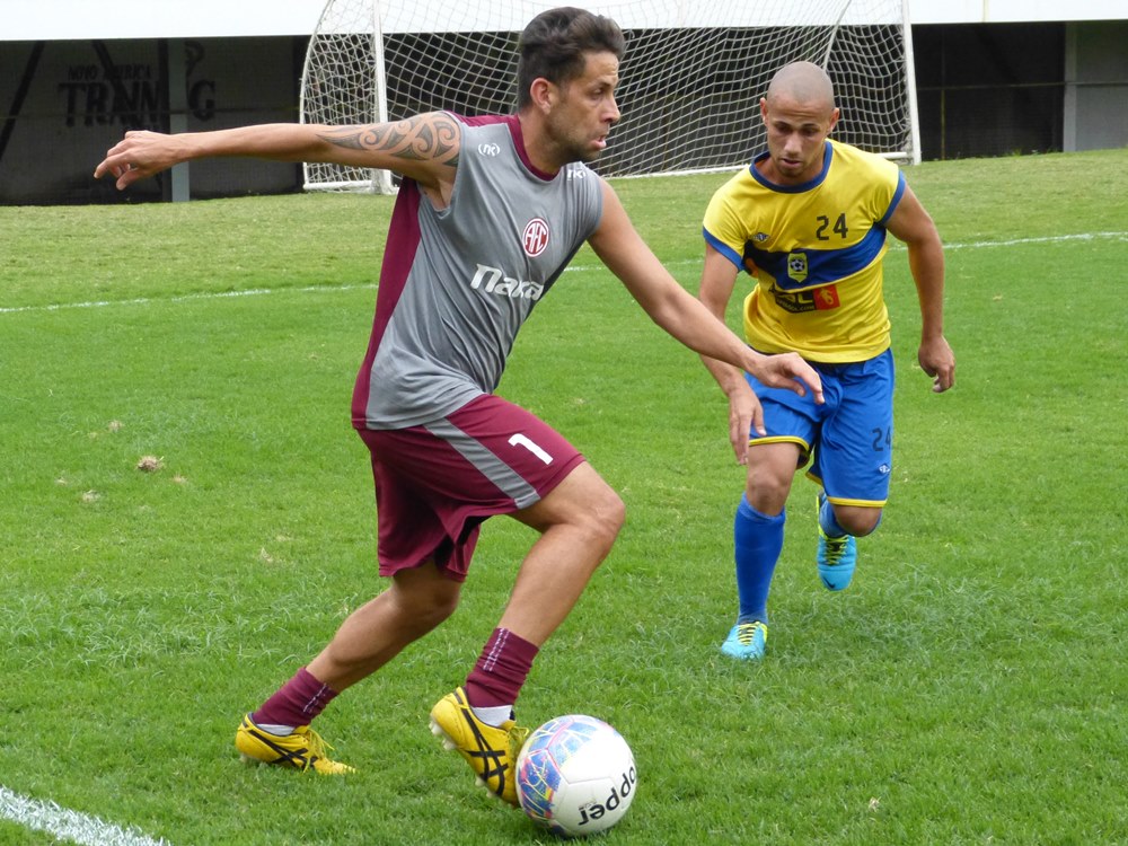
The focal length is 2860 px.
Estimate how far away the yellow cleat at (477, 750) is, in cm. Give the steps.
Edge pixels: (430, 714), (518, 802)
Real size ≈ 23.3 cm
Size in the image = √((518 − 430)² + (802 − 714)²) = 124 px
Distance = focal length × real size ÷ size in the image = 2860 × 23.3 ÷ 124 = 537.4 cm
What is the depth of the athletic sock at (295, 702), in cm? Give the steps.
Edge pixels: (256, 725), (309, 672)
Real size ≈ 14.6 cm
Size in the image = √((309 − 256)² + (725 − 672)²) = 75 px
Distance = focal length × real size ÷ size in the image = 2860 × 14.6 ÷ 75 = 556.7 cm
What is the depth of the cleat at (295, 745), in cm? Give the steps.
Edge pixels: (234, 744), (354, 768)
Real size ≈ 24.0 cm
Size in the image = √((354 − 234)² + (768 − 744)²) = 122 px
Distance = focal length × real size ÷ size in the image = 2860 × 24.0 ÷ 122 = 562.6 cm
